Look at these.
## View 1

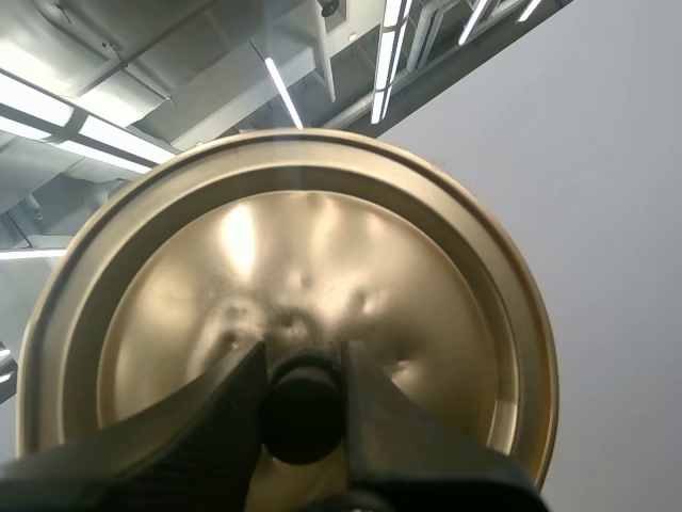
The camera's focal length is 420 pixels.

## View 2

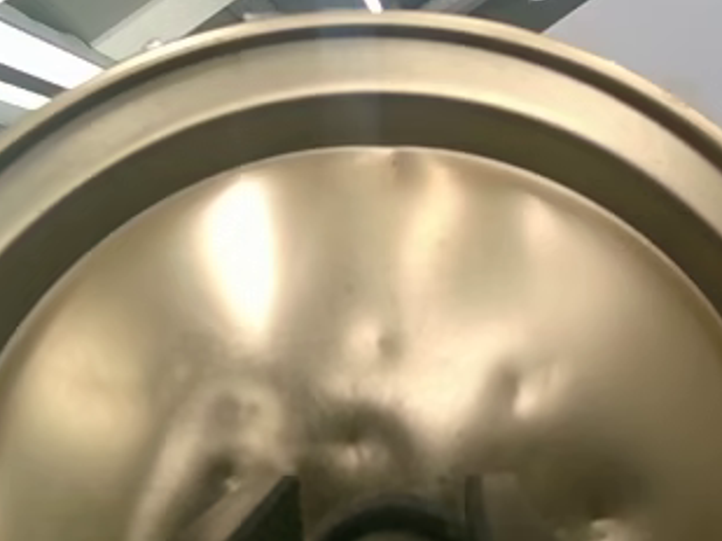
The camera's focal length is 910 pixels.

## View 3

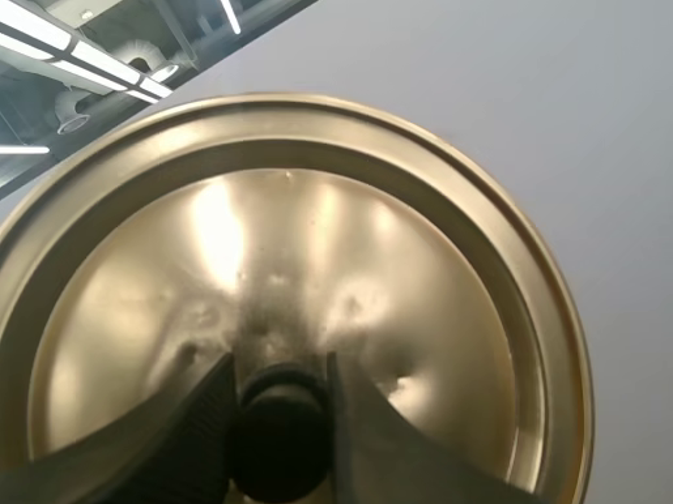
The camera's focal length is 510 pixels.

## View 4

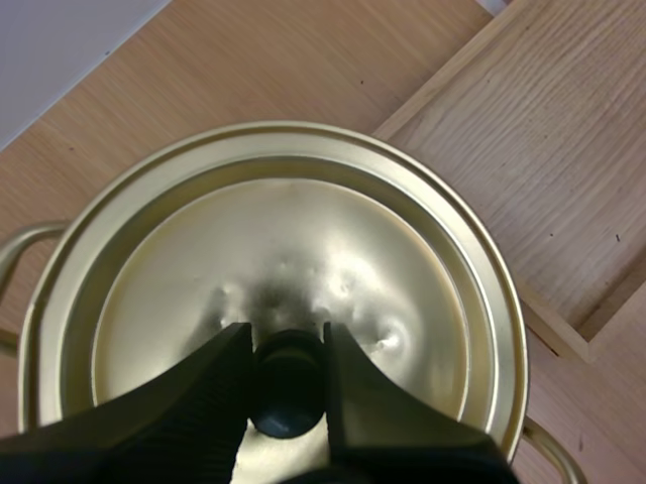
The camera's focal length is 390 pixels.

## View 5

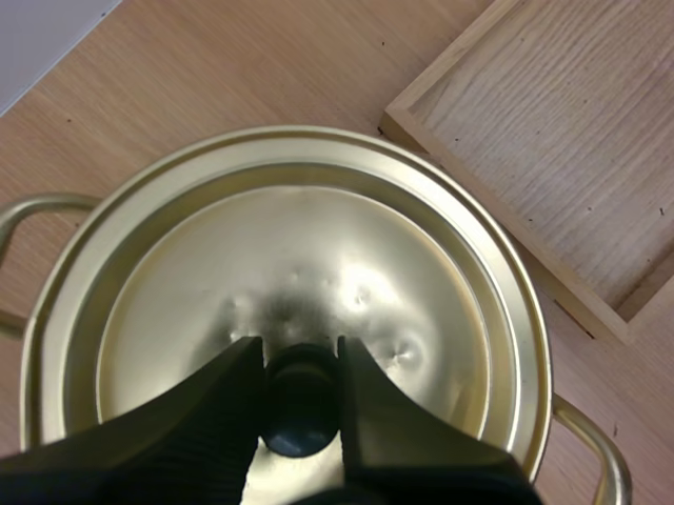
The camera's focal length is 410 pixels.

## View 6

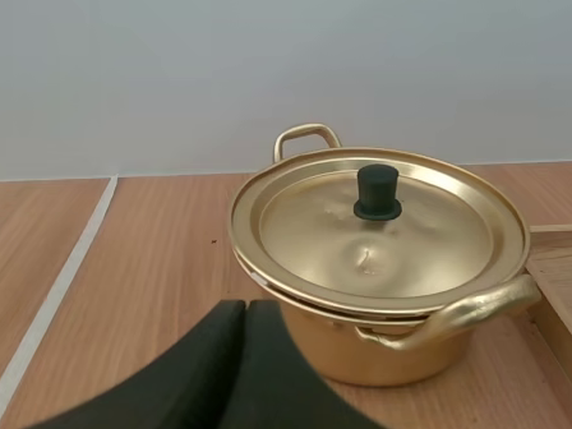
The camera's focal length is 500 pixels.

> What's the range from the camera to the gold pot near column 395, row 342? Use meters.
The distance from the camera to the gold pot near column 395, row 342 is 0.23 metres.
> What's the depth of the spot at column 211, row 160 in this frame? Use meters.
Along the camera's viewing axis, the spot at column 211, row 160 is 0.49 metres out.
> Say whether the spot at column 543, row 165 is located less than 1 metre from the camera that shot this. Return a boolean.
true
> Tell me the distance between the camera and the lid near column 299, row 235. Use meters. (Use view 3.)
The distance between the camera and the lid near column 299, row 235 comes out to 0.14 metres.
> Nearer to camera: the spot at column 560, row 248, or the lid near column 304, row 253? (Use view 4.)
Depth-wise, of the spot at column 560, row 248 and the lid near column 304, row 253, the nearer is the lid near column 304, row 253.
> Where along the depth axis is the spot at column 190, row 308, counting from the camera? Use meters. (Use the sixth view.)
Measured from the camera, the spot at column 190, row 308 is 0.34 metres away.
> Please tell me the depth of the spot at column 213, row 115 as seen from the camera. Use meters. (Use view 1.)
The depth of the spot at column 213, row 115 is 2.87 metres.
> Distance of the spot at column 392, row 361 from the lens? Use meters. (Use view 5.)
The camera sees the spot at column 392, row 361 at a depth of 0.14 metres.
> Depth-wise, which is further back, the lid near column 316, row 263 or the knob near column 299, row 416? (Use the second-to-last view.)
Of the lid near column 316, row 263 and the knob near column 299, row 416, the camera is farther from the lid.
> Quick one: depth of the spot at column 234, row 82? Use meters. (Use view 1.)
In camera coordinates, the spot at column 234, row 82 has a depth of 2.65 metres.
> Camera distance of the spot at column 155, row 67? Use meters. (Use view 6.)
The z-distance from the camera to the spot at column 155, row 67 is 0.44 metres.
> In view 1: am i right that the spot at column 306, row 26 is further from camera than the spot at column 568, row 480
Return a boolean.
true
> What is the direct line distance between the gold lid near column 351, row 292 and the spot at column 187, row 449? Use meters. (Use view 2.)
The segment joining the gold lid near column 351, row 292 and the spot at column 187, row 449 has a length of 0.03 metres.
